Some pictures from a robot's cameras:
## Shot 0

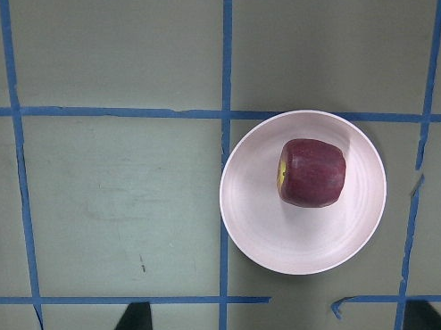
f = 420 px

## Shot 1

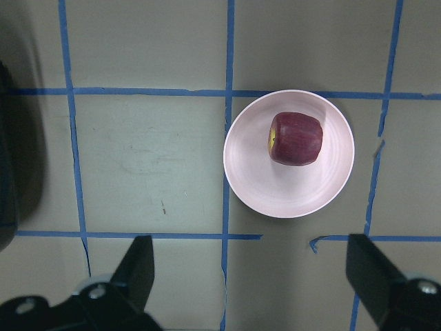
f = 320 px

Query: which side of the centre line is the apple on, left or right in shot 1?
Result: Right.
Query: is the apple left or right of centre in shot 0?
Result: Right.
